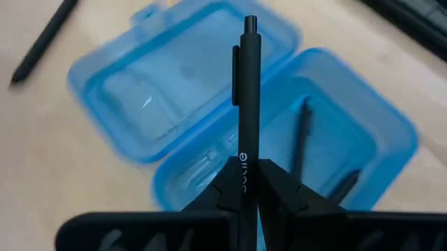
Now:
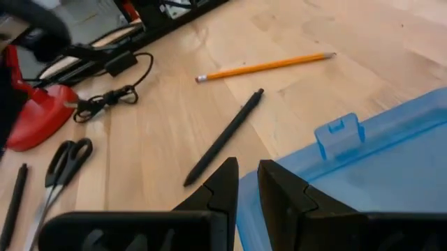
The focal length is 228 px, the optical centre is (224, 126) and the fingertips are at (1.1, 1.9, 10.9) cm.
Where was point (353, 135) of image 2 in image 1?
[162, 23]
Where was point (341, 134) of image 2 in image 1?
[151, 19]
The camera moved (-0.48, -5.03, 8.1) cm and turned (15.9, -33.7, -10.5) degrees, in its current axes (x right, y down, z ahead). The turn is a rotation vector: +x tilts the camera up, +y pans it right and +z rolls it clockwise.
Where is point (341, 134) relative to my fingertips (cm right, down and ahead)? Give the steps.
Same point in image 1: (151, 19)
Lens distortion: small
With the camera's turn undone = (151, 19) rotated by (-15.9, 33.7, 10.5) degrees = (303, 91)
Disparity in y = 91 - 134 = -43 px
Pixels from centre = 91 - 126 = -35 px
Depth = (focal length × move down - pixels from centre × move ahead) / disparity = (228 × (-5.03) - (-35) × 8.1) / (-43) = (-1146.84 - (-283.5)) / (-43) = -863.34 / (-43) = 20.1 cm
Right of the camera = (x - centre x) × depth / focal length = (341 - 224) × 20.1 / 228 = 10.3 cm
Down from the camera = (y - centre y) × depth / focal length = (134 - 126) × 20.1 / 228 = 0.7 cm
From the fingertips = (right, down, depth) - fingertips = (10.3, 0.7, 20.1) - (1.1, 1.9, 10.9) = (9.2, -1.2, 9.2) cm
Is that point where the fingertips would close? no
